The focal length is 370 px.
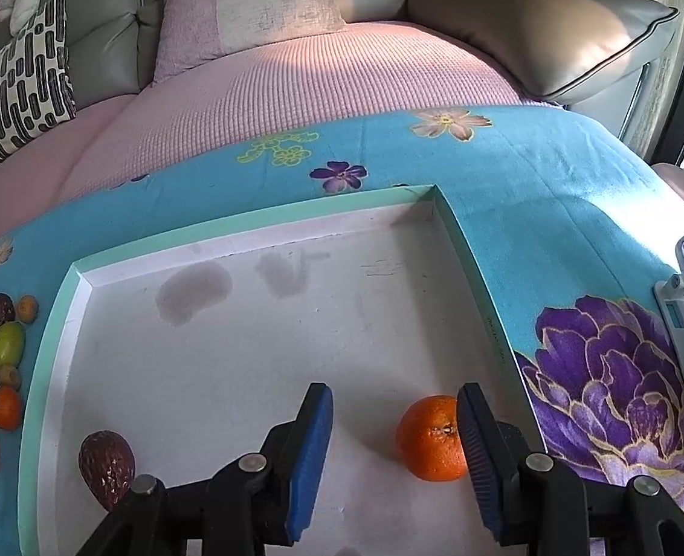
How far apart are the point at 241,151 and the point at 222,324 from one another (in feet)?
0.697

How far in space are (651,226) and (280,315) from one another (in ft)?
0.971

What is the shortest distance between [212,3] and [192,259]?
2.119 feet

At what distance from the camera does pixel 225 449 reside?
174 mm

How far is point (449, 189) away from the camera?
0.906 feet

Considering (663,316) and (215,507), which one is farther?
(663,316)

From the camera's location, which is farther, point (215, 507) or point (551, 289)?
point (551, 289)

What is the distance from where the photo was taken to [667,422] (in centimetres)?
13.3

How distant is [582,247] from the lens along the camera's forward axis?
0.218m

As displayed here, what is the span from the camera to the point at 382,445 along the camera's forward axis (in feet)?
0.542

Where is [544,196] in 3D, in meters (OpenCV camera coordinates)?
(0.158, -0.067, 0.257)

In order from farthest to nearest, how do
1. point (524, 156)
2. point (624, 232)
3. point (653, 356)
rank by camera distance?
point (524, 156) > point (624, 232) > point (653, 356)

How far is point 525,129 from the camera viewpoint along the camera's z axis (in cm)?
32.9

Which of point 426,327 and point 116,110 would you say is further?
point 116,110

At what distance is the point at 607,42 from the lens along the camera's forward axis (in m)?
0.329

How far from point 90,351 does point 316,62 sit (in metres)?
0.470

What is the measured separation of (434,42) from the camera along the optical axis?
51.2 cm

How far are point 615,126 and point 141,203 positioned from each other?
67.0 cm

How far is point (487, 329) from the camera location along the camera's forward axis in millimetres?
179

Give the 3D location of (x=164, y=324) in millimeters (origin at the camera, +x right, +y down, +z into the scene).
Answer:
(-123, 30, 232)

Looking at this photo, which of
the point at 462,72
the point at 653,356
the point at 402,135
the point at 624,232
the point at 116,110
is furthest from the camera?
the point at 116,110

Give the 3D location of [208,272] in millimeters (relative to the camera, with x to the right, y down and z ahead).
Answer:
(-97, -4, 255)

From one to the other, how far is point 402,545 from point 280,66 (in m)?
0.580
